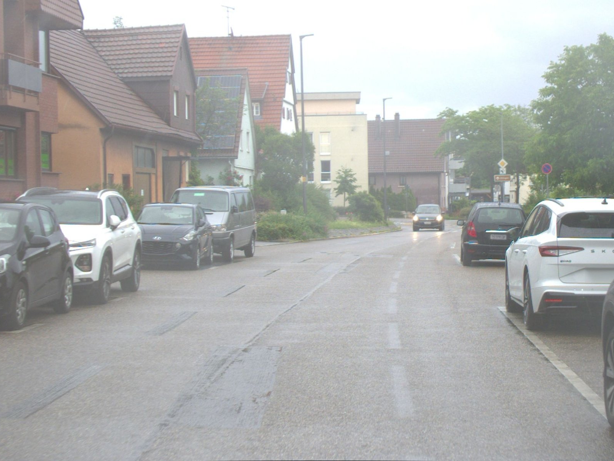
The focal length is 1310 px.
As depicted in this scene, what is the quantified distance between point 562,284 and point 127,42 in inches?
1661

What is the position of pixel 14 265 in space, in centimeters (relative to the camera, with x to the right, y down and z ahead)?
(-337, 40, 1514)

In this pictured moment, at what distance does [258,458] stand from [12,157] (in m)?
28.7

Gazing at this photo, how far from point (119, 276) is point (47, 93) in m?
16.6

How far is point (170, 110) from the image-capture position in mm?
53343

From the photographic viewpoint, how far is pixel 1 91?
32594 mm

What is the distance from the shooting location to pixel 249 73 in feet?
237

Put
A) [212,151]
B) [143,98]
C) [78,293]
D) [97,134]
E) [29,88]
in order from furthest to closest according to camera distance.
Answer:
[212,151] → [143,98] → [97,134] → [29,88] → [78,293]

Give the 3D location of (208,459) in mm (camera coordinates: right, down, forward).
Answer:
(-600, 1392, 8061)

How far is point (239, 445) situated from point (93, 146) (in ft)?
115

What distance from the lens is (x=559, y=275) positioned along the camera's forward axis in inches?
598

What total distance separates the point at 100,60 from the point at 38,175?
53.8 feet

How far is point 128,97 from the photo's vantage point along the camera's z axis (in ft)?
159

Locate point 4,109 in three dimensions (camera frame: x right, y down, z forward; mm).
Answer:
(-7533, -3000, 32777)

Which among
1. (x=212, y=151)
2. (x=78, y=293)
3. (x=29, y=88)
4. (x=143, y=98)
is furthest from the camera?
(x=212, y=151)

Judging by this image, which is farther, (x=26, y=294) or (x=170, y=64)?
(x=170, y=64)

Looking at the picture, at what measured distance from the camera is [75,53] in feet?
154

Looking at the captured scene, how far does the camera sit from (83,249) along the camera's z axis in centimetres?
1848

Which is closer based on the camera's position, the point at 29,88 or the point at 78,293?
the point at 78,293

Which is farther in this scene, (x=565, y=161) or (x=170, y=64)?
(x=565, y=161)

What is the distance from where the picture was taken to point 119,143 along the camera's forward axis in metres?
43.7

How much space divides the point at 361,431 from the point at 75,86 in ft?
116

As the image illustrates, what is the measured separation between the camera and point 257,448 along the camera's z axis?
8.43 metres
